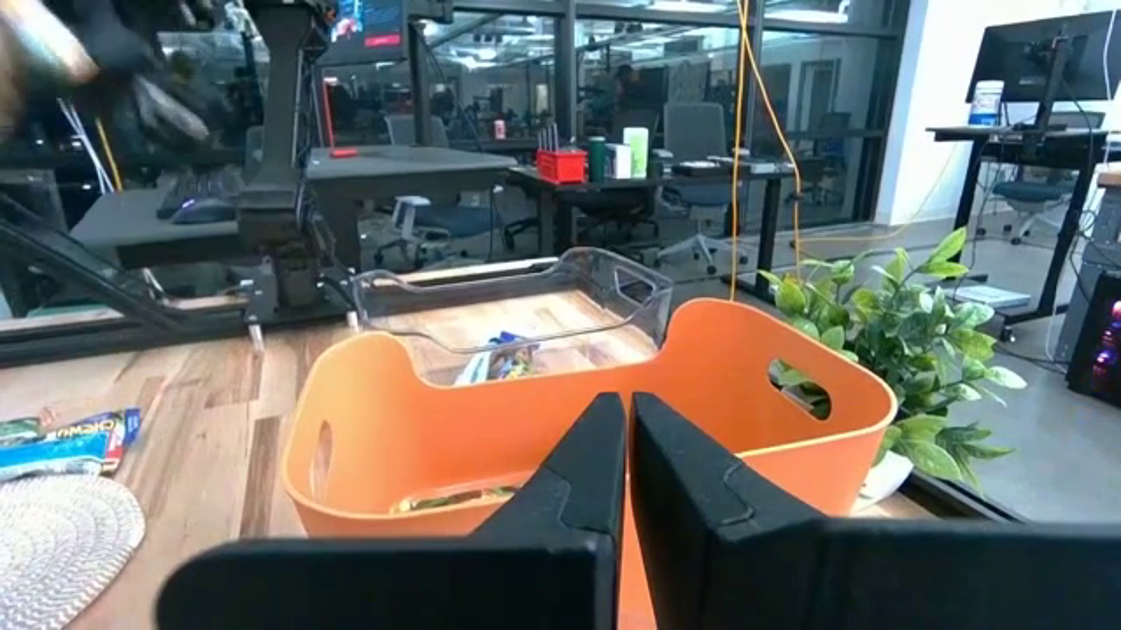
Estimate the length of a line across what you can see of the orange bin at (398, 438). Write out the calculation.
Real size ~ 27.7 cm
Opposite edges: (294, 432), (894, 400)
Apparent size = sqrt((894 - 294)**2 + (432 - 400)**2) = 601 px
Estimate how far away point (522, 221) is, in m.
3.437
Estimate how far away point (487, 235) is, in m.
3.369
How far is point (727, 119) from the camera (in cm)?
357.2
